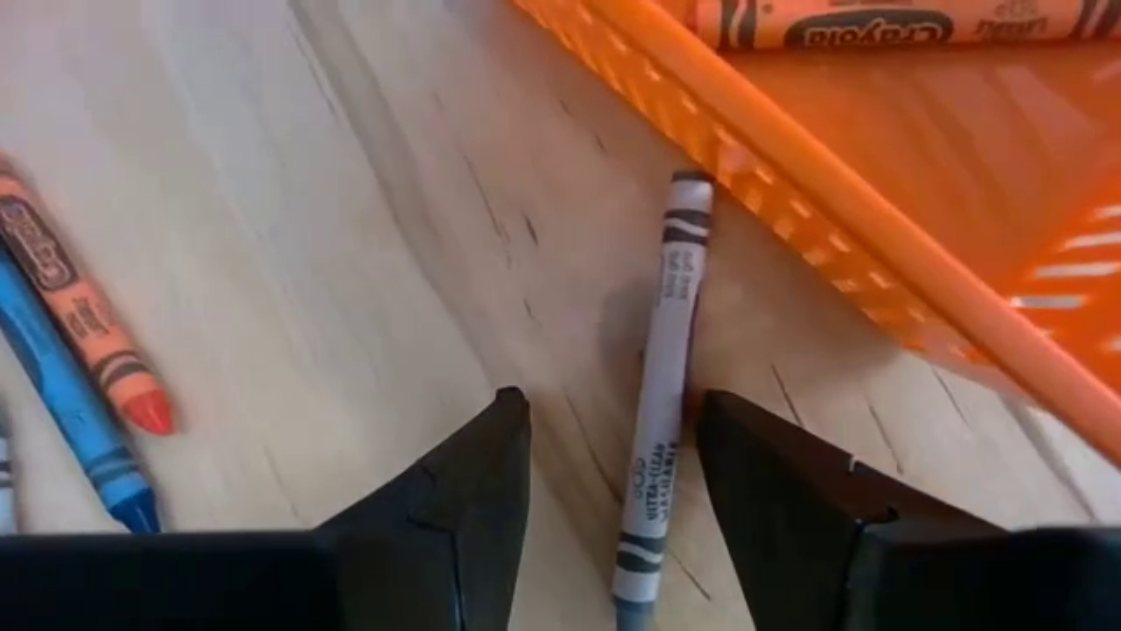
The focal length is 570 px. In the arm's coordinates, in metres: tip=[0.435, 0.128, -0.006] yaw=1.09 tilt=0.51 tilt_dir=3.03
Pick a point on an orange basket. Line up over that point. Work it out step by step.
Orange basket: at (920, 160)
Going straight down, the gripper lands at: (627, 412)
Error right in the image ≈ 0.055 m
Error up in the image ≈ 0.047 m
Image right, in the arm's axes = (cos(yaw), sin(yaw)) = (cos(1.09), sin(1.09)) = (0.462, 0.887)
Image up, in the arm's axes = (-sin(yaw), cos(yaw)) = (-0.887, 0.462)
Move = error right × image right + error up × image up = 0.055 × (0.462, 0.887) + 0.047 × (-0.887, 0.462) = (-0.016, 0.070) m
Goal = tip + move = (0.435, 0.128) + (-0.016, 0.070) = (0.419, 0.198) m
Length of the move = √((-0.016)² + 0.070²) = 0.072 m
Lined up before moving (within 0.02 m)? 0.072 ≥ 0.02, so no
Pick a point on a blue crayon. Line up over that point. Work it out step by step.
Blue crayon: at (76, 405)
Going straight down, the gripper lands at: (627, 412)
Error right in the image ≈ -0.121 m
Error up in the image ≈ 0.000 m
Image right, in the arm's axes = (cos(yaw), sin(yaw)) = (cos(1.09), sin(1.09)) = (0.462, 0.887)
Image up, in the arm's axes = (-sin(yaw), cos(yaw)) = (-0.887, 0.462)
Move = error right × image right + error up × image up = -0.121 × (0.462, 0.887) + 0.000 × (-0.887, 0.462) = (-0.056, -0.107) m
Goal = tip + move = (0.435, 0.128) + (-0.056, -0.107) = (0.379, 0.021) m
Length of the move = √((-0.056)² + (-0.107)²) = 0.121 m
Lined up before moving (within 0.02 m)? 0.121 ≥ 0.02, so no
